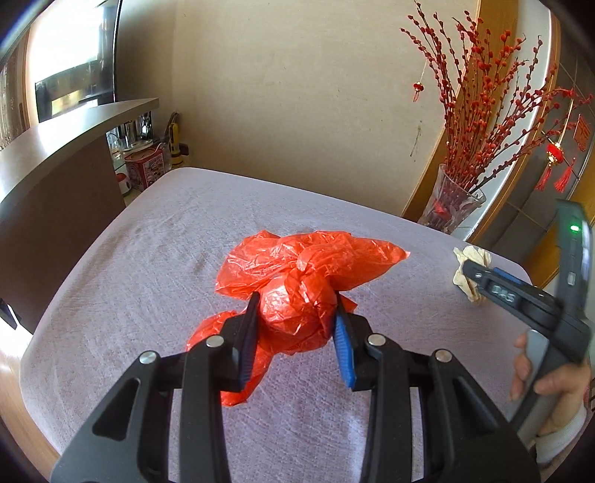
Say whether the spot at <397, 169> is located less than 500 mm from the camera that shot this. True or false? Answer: False.
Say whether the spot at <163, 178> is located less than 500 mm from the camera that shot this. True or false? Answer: True.
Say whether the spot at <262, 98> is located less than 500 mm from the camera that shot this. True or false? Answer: False.
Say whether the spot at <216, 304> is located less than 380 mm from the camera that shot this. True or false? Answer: True.
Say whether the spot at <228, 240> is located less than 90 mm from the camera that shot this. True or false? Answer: False.
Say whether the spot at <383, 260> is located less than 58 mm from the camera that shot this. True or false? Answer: False.
